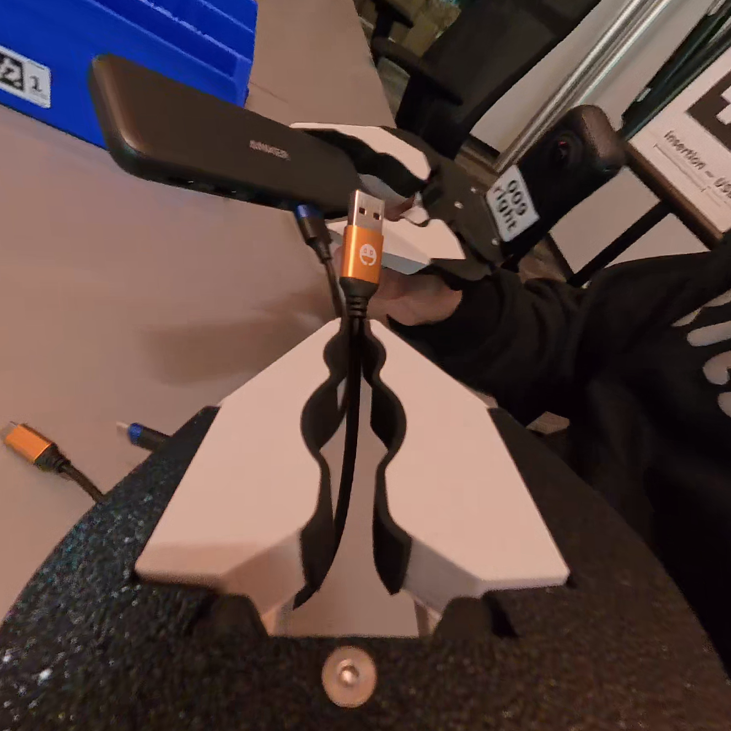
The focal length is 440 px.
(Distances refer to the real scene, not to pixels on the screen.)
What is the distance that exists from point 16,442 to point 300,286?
242mm

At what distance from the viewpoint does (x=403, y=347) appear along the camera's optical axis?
118 millimetres

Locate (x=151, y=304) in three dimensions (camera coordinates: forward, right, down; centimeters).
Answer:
(29.4, -14.4, -4.1)

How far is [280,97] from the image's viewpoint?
60.9 centimetres

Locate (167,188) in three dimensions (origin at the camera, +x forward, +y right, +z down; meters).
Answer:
(0.370, -0.168, -0.149)

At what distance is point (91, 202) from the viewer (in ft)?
1.04

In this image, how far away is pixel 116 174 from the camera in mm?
347

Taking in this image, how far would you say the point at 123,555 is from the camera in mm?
65

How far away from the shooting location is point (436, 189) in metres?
0.28

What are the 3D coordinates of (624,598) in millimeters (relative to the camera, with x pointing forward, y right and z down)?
(62, 36, 32)

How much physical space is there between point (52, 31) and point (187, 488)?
363 mm

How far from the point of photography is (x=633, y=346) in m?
0.45

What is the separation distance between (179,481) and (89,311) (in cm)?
23.8

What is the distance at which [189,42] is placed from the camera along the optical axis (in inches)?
18.02

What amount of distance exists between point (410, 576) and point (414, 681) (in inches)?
0.87

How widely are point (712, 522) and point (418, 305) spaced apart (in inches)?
10.49

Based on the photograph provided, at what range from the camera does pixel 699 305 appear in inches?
16.44
